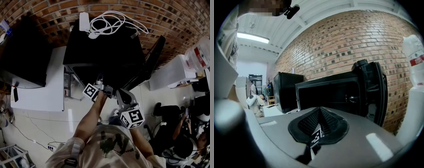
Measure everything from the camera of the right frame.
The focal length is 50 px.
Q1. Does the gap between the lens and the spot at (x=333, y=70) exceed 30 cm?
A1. yep

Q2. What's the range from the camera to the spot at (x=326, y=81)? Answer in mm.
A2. 194 mm

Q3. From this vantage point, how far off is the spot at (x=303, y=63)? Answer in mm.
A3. 824 mm

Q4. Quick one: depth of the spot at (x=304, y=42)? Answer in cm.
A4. 84.3 cm

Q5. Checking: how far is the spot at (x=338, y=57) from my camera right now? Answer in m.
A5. 0.534 m

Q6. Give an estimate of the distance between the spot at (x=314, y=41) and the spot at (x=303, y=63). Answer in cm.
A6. 43.7 cm

